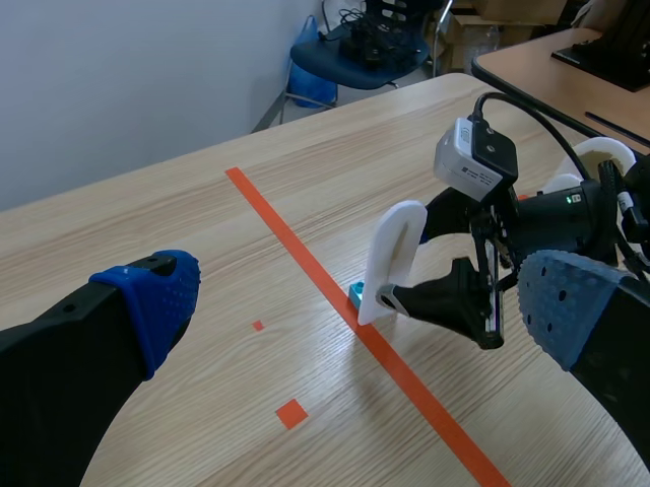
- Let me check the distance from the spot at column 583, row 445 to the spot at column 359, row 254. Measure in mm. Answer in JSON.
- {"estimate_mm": 270}
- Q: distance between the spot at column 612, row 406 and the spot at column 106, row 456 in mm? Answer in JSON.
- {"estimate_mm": 343}
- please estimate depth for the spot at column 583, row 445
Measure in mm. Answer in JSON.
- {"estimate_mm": 328}
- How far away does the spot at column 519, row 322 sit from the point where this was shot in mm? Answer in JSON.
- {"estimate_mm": 406}
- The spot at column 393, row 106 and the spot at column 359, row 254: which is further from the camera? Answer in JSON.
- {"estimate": "spot at column 393, row 106"}
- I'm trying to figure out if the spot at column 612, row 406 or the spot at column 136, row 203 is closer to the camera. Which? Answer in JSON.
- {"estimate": "spot at column 612, row 406"}
